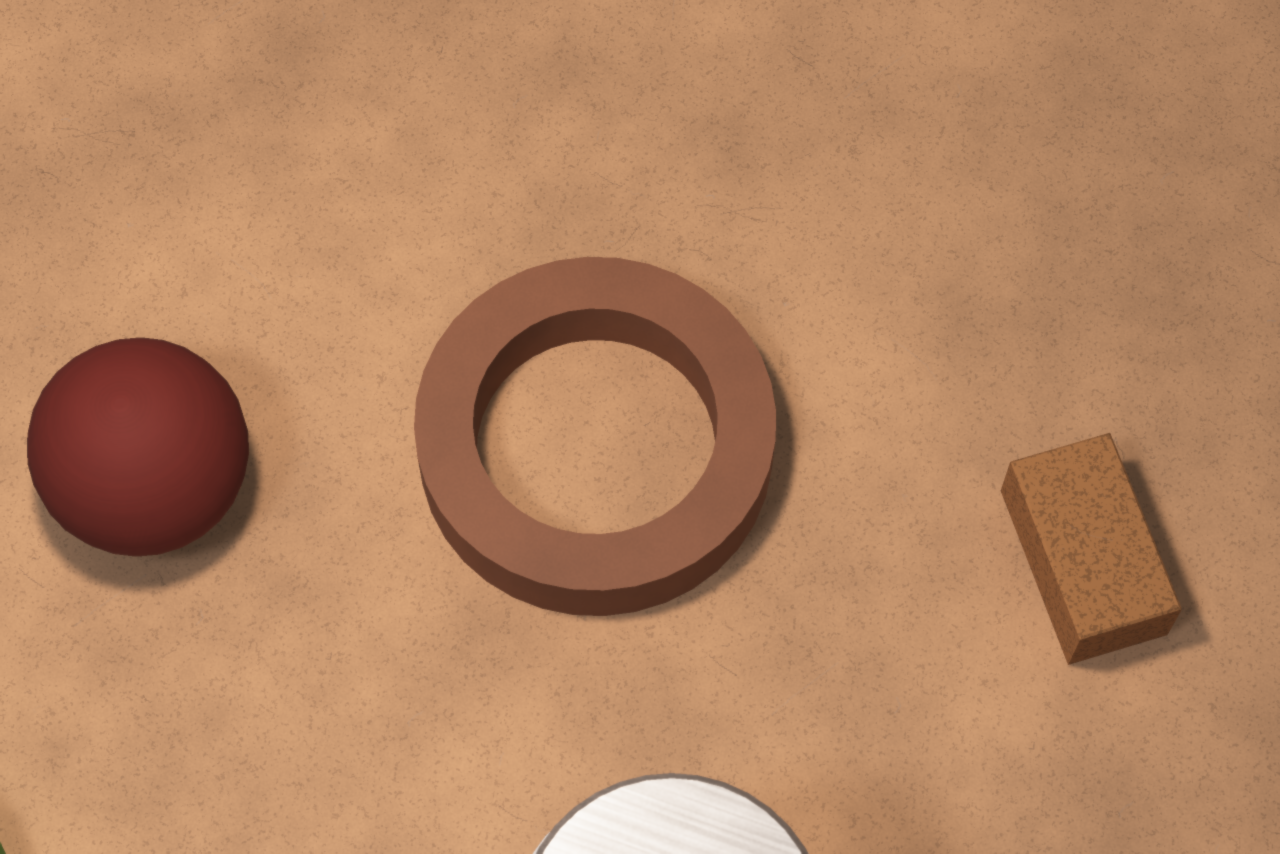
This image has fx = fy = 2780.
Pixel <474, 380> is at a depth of 87cm.
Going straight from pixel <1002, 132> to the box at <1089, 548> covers 16cm.
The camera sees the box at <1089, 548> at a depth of 84cm.
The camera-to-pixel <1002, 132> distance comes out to 93cm.
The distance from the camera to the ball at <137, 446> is 81cm.
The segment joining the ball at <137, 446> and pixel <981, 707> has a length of 27cm.
